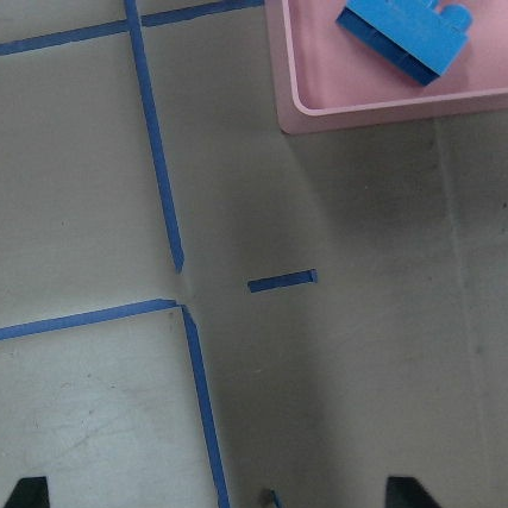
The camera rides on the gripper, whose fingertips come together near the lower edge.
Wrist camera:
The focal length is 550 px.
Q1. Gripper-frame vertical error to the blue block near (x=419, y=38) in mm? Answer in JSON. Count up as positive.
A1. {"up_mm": 221}

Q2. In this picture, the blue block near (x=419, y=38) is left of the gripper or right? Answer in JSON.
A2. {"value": "right"}

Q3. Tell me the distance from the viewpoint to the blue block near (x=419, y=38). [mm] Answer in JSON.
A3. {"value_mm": 433}

